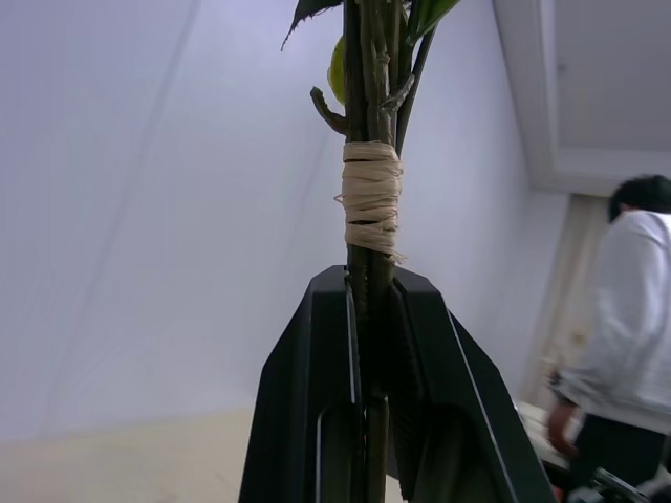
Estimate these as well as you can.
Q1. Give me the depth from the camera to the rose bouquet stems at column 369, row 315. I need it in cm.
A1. About 8.5 centimeters

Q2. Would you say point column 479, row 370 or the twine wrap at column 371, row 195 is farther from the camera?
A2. The twine wrap at column 371, row 195

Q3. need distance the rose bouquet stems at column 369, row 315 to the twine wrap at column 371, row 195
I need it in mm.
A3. About 25 millimeters

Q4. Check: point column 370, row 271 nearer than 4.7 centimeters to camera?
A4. No

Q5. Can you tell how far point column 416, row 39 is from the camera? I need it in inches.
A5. About 3.5 inches

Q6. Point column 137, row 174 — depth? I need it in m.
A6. About 0.532 meters

